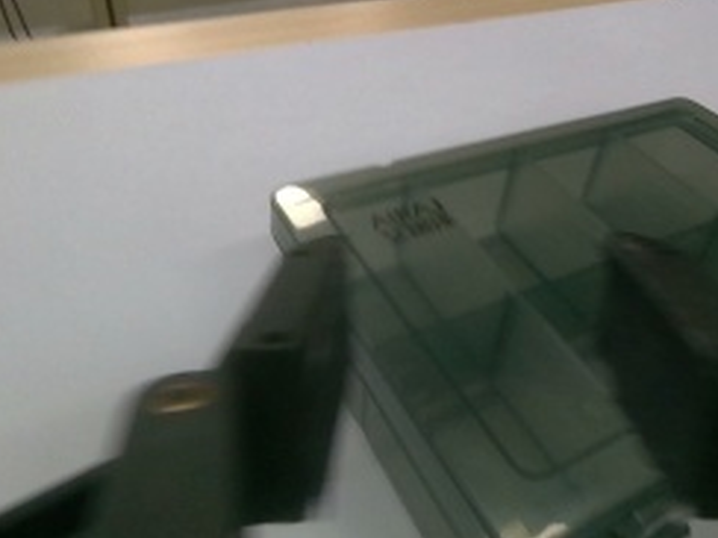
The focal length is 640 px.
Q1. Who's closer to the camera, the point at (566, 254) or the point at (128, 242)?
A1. point at (566, 254)

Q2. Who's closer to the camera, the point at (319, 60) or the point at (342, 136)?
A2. point at (342, 136)

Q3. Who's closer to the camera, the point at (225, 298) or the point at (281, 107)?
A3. point at (225, 298)

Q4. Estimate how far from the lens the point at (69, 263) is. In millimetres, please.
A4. 242

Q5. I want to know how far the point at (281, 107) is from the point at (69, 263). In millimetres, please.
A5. 138

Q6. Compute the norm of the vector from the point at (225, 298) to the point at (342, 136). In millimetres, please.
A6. 119

